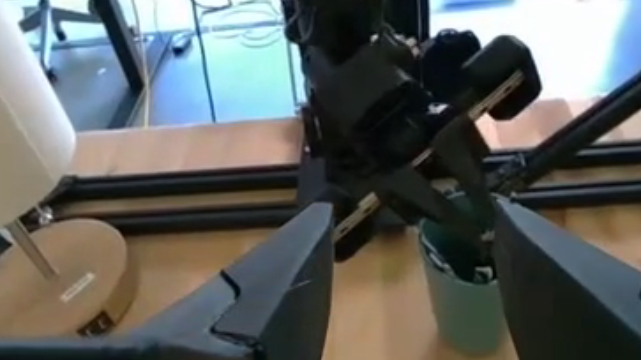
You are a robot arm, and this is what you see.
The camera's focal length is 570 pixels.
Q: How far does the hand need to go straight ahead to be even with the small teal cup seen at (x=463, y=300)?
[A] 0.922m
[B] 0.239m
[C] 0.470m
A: [B] 0.239m
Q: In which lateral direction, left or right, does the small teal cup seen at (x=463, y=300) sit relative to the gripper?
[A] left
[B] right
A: [B] right
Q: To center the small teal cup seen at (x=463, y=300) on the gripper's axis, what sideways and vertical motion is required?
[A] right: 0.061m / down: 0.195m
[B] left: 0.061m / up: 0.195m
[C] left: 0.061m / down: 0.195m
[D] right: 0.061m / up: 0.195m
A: [A] right: 0.061m / down: 0.195m
